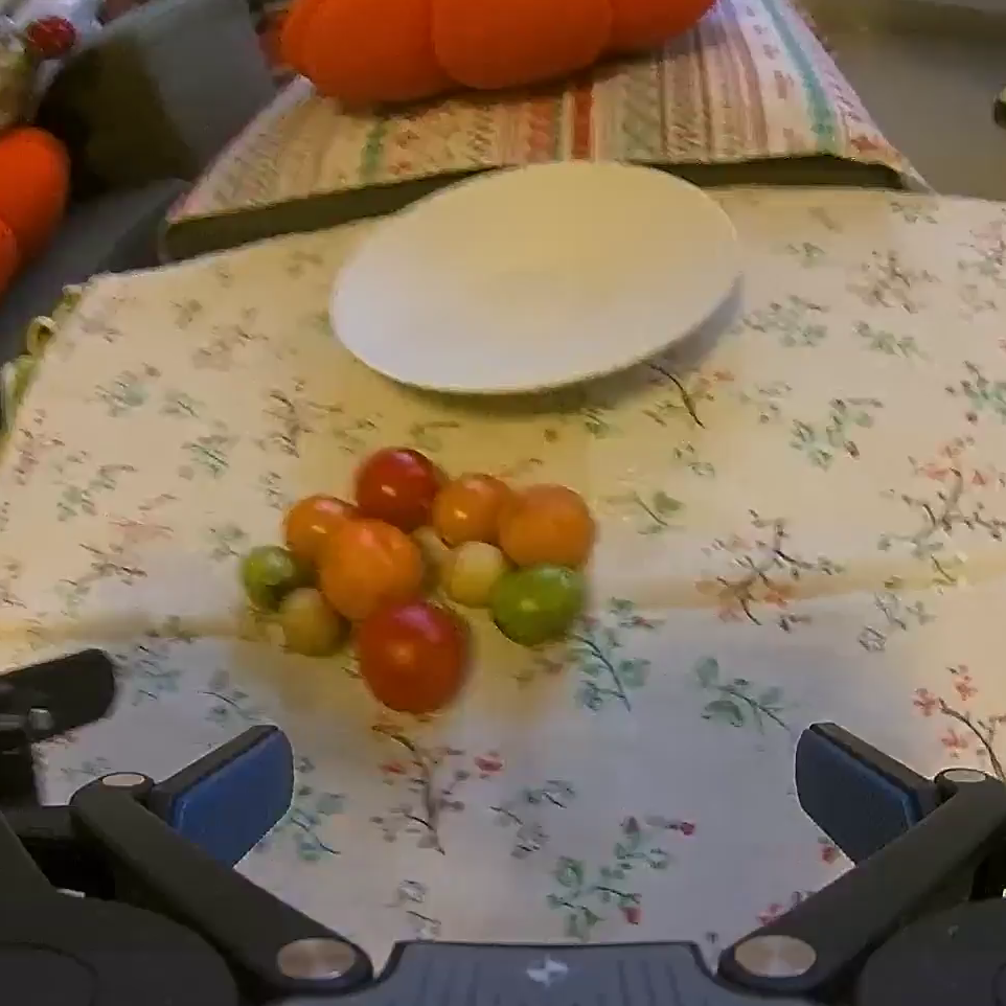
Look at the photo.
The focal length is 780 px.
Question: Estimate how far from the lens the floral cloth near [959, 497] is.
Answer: 29.8 centimetres

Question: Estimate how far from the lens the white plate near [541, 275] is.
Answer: 42.4 centimetres

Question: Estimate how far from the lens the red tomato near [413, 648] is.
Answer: 27.3 centimetres

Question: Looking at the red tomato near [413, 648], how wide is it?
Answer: 4.1 centimetres

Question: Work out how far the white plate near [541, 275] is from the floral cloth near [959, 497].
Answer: 25.6 centimetres

